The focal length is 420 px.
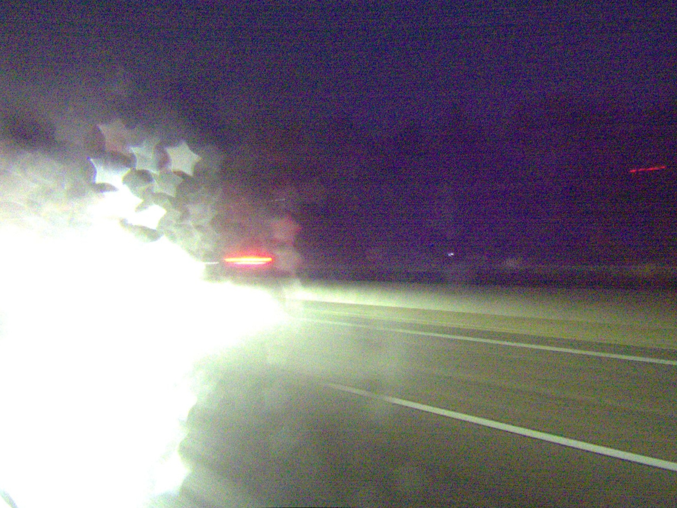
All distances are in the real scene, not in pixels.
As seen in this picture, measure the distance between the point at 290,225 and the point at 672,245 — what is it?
89.7 feet

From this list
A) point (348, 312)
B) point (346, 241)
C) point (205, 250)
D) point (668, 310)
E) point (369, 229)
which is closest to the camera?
point (668, 310)

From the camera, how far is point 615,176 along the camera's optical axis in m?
34.9

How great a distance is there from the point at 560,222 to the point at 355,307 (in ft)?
95.5

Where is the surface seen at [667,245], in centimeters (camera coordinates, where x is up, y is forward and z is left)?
(52, 2911, -2147)

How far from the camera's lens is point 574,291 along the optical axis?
8.28 metres

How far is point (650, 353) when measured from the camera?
7.33m

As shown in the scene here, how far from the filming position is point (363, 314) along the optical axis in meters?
10.9

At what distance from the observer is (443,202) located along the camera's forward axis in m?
36.8

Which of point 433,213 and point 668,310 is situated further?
point 433,213

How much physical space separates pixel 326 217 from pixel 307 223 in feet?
7.48

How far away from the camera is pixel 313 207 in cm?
4569

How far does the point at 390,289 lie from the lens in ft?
34.7

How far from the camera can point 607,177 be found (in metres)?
35.2

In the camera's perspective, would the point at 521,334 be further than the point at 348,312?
No

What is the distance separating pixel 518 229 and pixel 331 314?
2512 centimetres

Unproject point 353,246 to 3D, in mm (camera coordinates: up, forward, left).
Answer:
(703, 38167, -1349)

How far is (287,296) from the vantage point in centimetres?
1278

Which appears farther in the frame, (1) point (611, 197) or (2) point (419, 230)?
(2) point (419, 230)

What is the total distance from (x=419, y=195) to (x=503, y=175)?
6.48 meters

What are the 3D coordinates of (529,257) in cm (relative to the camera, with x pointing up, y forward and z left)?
(-23, 3117, -1358)

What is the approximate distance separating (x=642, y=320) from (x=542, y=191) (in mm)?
30271

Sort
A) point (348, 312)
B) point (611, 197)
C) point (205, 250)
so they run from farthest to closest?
point (205, 250) > point (611, 197) > point (348, 312)
